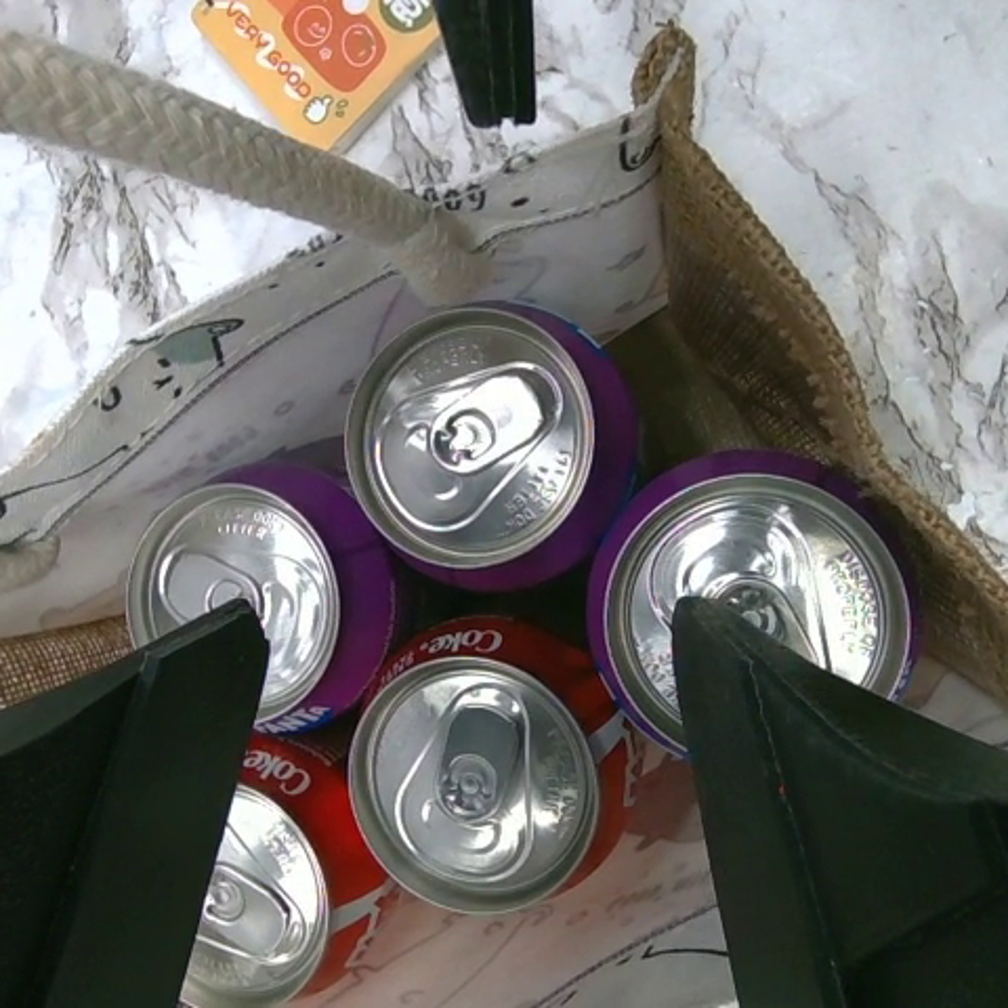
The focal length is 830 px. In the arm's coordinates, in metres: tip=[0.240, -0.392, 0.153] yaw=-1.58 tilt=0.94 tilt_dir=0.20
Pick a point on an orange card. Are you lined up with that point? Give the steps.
Orange card: at (316, 51)
Spot straight below the gripper: (518, 604)
Gap right in the image ~ -0.094 m
Gap up in the image ~ 0.190 m
Image right, in the arm's axes = (cos(yaw), sin(yaw)) = (cos(-1.58), sin(-1.58)) = (-0.009, -1.000)
Image up, in the arm's axes = (-sin(yaw), cos(yaw)) = (1.000, -0.009)
Move = gap right * image right + gap up * image up = -0.094 * (-0.009, -1.000) + 0.190 * (1.000, -0.009) = (0.191, 0.092) m
Goal = tip + move = (0.240, -0.392) + (0.191, 0.092) = (0.431, -0.300) m
Length of the move = sqrt(0.191**2 + 0.092**2) = 0.212 m
Lined up (within 0.02 m)? 0.212 >= 0.02, so no
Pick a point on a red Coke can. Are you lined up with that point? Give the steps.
Red Coke can: at (475, 784)
Spot straight below the gripper: (518, 604)
Gap right in the image ~ -0.006 m
Gap up in the image ~ -0.035 m
Image right, in the arm's axes = (cos(yaw), sin(yaw)) = (cos(-1.58), sin(-1.58)) = (-0.009, -1.000)
Image up, in the arm's axes = (-sin(yaw), cos(yaw)) = (1.000, -0.009)
Move = gap right * image right + gap up * image up = -0.006 * (-0.009, -1.000) + (-0.035) * (1.000, -0.009) = (-0.035, 0.006) m
Goal = tip + move = (0.240, -0.392) + (-0.035, 0.006) = (0.205, -0.386) m
Length of the move = sqrt((-0.035)**2 + 0.006**2) = 0.036 m
Lined up (within 0.02 m)? 0.036 >= 0.02, so no
